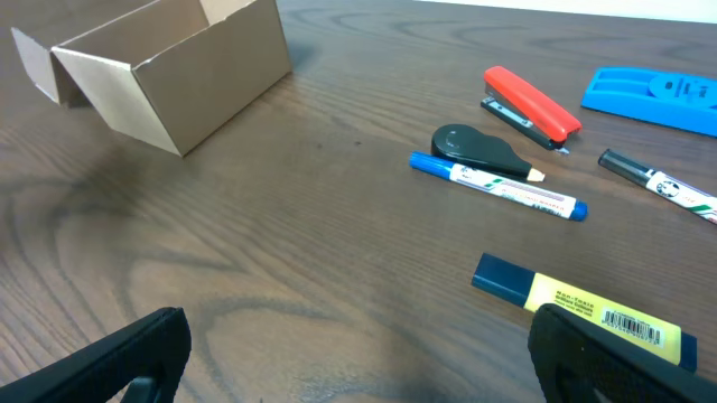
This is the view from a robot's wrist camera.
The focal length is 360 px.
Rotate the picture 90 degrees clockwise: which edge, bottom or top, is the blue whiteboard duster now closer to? Bottom
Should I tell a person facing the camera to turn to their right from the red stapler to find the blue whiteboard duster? No
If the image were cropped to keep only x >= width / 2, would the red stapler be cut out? No
